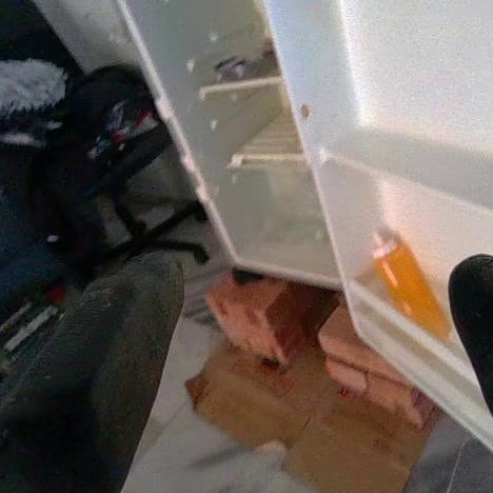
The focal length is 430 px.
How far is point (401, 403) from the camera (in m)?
0.857
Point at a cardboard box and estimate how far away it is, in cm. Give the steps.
Location: (355, 452)
Endpoints: (311, 419), (411, 469)
Apparent span = sqrt((411 - 311)**2 + (469 - 419)**2) = 112 px
Real span ~ 22.8 cm
Distance = focal length * real span / apparent span = 430 * 22.8 / 112 = 87.5 cm
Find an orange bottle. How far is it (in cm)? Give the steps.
Location: (395, 263)
Endpoints: (378, 232), (431, 333)
Apparent span = sqrt((431 - 378)**2 + (333 - 232)**2) = 114 px
Real span ~ 16.3 cm
Distance = focal length * real span / apparent span = 430 * 16.3 / 114 = 61.5 cm
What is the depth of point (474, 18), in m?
0.347
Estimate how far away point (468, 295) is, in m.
0.092
